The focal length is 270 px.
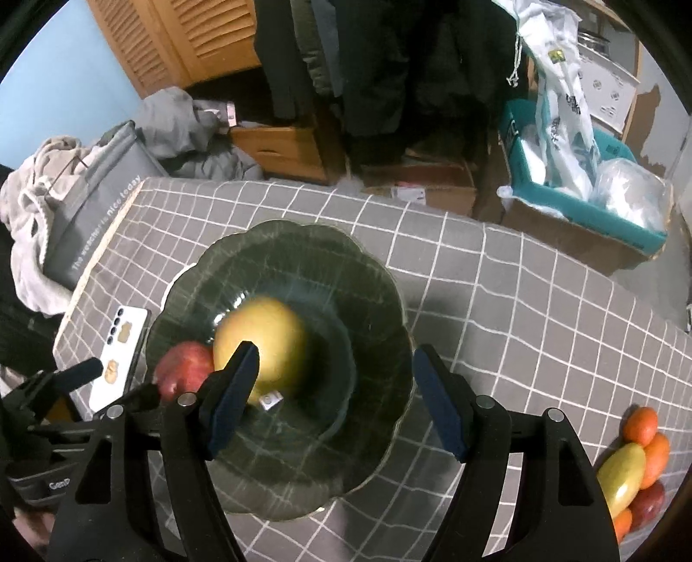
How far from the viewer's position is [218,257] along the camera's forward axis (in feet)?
0.82

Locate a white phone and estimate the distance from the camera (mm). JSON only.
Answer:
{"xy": [119, 359], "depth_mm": 247}

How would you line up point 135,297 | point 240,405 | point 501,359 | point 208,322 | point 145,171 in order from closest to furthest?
point 240,405 → point 501,359 → point 208,322 → point 135,297 → point 145,171

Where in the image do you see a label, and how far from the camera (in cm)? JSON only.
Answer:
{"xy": [270, 400], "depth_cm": 20.1}

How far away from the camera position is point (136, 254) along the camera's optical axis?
334 mm

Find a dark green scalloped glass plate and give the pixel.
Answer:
(372, 303)

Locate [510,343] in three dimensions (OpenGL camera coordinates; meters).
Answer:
(0.135, -0.049, -0.170)

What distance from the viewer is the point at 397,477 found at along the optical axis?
0.14 meters

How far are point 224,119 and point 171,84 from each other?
256 mm

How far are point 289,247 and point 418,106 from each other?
1.379 ft

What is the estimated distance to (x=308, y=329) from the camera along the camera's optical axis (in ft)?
0.76

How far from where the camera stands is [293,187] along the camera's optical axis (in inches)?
11.54

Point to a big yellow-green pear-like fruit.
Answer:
[260, 337]

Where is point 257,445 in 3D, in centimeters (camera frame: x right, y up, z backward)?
(-6.7, -14.5, -19.3)

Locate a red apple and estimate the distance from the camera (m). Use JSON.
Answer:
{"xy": [184, 368], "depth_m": 0.182}

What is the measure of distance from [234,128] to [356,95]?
0.56 metres

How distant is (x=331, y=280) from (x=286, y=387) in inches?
3.80

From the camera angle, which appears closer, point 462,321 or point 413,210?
point 462,321

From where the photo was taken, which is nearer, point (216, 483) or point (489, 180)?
point (216, 483)

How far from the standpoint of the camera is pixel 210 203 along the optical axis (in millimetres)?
322

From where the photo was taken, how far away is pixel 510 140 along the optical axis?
0.33m

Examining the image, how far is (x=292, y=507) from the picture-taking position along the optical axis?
0.16m
